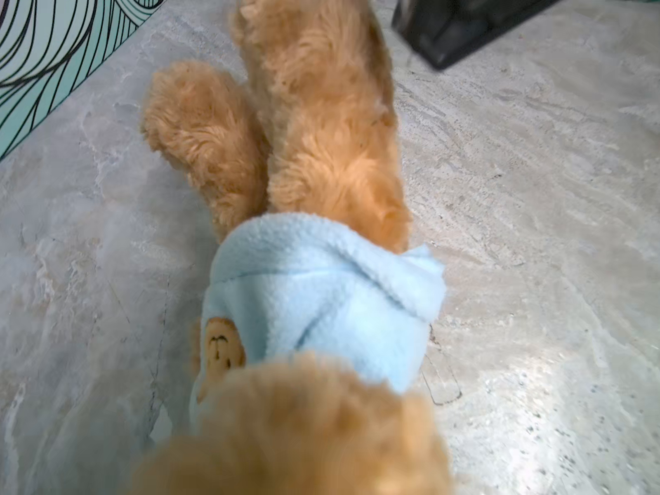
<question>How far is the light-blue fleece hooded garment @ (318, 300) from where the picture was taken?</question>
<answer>around 6.9 centimetres</answer>
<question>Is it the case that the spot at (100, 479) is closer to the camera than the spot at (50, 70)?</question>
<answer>yep</answer>
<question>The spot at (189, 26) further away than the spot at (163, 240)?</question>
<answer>yep</answer>
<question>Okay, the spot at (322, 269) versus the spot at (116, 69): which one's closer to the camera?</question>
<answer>the spot at (322, 269)</answer>
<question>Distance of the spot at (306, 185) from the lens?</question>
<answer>around 9.3 centimetres</answer>
